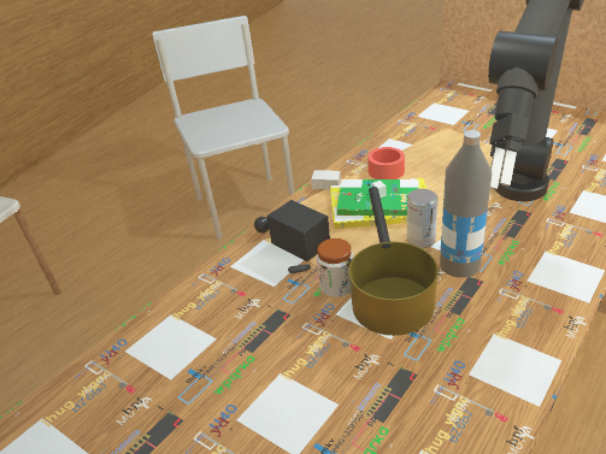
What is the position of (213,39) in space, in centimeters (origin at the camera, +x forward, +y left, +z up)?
(260.6, 39.1, 83.8)

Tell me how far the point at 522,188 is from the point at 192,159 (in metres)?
1.881

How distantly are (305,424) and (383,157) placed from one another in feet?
2.762

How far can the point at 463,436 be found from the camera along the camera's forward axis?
2.823 ft

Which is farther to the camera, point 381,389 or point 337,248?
point 337,248

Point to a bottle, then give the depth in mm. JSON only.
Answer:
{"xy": [465, 208], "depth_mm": 1054}

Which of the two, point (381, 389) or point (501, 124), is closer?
point (381, 389)

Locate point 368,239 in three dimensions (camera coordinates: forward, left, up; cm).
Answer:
(129.4, -15.2, -2.8)

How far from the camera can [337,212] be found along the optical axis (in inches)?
53.00

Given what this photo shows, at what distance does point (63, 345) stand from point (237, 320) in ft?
4.583

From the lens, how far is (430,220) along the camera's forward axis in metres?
1.200

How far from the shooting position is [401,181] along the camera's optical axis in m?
1.414

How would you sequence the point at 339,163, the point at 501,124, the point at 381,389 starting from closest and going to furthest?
the point at 381,389, the point at 501,124, the point at 339,163

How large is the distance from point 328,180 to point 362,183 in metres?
0.093

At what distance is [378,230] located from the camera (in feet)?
3.787

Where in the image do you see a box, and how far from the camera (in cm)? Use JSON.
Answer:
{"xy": [298, 229], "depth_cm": 121.5}

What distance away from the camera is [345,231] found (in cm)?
132.5

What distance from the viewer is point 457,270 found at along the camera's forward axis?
114.7cm

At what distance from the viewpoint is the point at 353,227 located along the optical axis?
4.376 ft

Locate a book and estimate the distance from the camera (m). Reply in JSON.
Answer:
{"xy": [359, 196], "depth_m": 1.375}

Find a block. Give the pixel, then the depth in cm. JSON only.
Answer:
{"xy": [325, 180], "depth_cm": 146.3}
